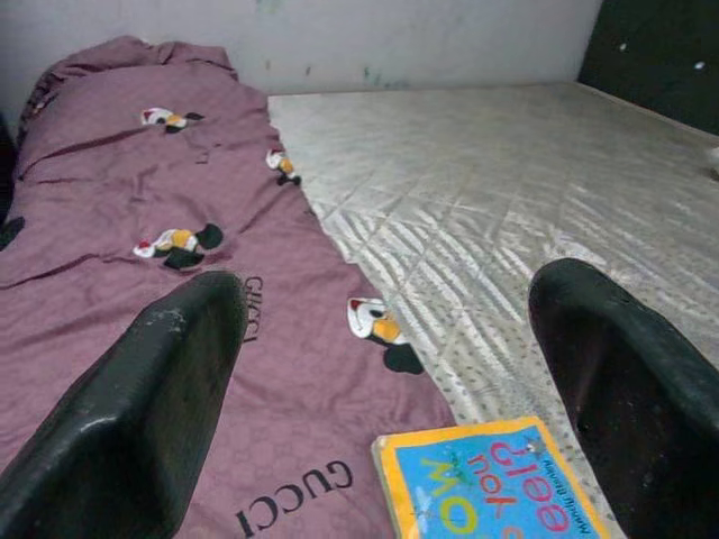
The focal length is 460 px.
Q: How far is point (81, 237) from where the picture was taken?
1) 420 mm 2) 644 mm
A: 2) 644 mm
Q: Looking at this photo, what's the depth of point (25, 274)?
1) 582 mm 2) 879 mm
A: 1) 582 mm
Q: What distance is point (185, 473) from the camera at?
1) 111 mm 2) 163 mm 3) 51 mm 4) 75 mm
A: 4) 75 mm
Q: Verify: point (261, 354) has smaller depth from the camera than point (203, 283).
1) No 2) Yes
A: 1) No
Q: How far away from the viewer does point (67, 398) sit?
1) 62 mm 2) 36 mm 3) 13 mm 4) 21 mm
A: 1) 62 mm
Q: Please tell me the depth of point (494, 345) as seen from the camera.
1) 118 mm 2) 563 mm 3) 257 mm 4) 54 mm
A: 2) 563 mm
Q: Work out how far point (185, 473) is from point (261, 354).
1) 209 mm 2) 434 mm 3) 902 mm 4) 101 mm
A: 2) 434 mm
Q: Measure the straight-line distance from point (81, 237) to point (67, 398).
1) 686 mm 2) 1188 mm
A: 1) 686 mm
